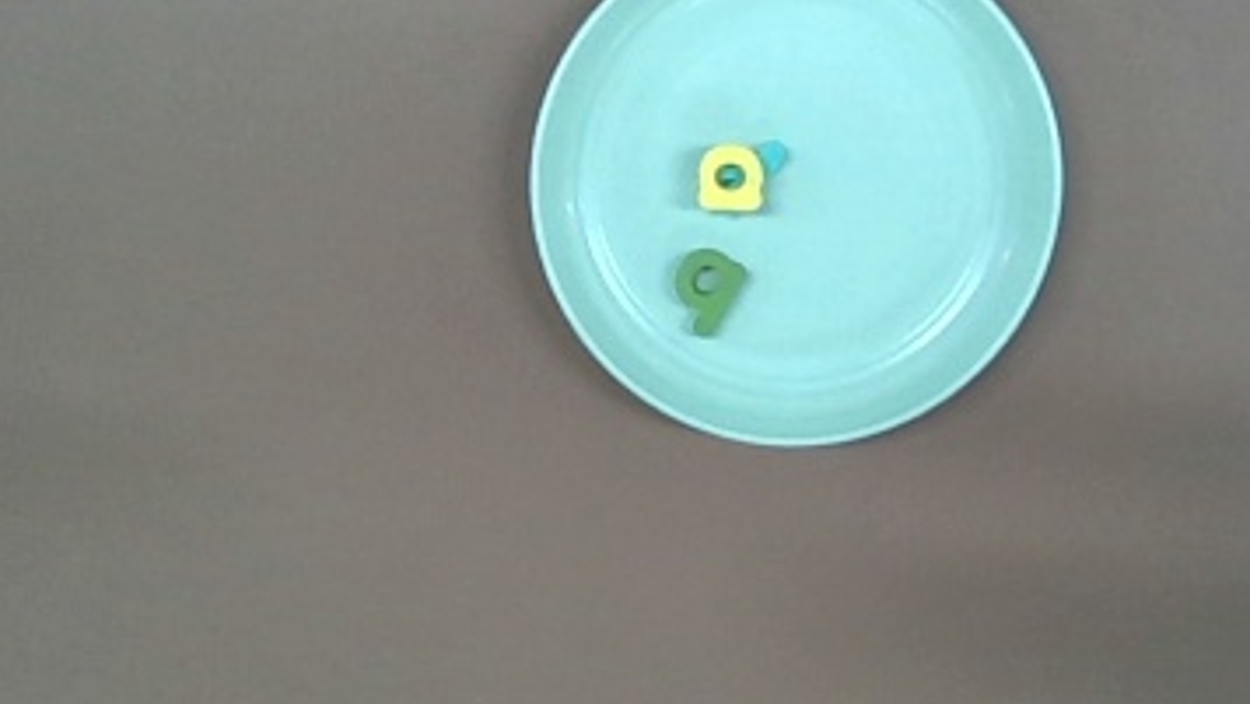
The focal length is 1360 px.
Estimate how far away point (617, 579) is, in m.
0.562
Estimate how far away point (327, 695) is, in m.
0.573
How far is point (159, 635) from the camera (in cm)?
57.1
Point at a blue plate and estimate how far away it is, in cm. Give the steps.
Position in the image: (828, 40)
Edge pixels: (533, 180), (1062, 180)
Span in the image = 1062 − 533 = 529 px
Real span ≈ 19.9 cm
Depth = focal length × real span / span in the image = 1360 × 19.9 / 529 = 51.2 cm
